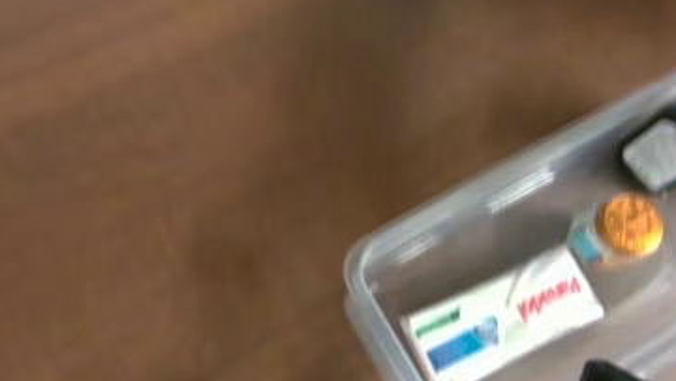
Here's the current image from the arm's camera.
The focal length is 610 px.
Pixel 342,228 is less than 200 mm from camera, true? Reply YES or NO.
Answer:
NO
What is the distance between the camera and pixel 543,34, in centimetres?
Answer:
52.0 cm
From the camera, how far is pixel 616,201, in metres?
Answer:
0.424 m
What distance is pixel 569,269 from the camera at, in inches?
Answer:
16.4 in
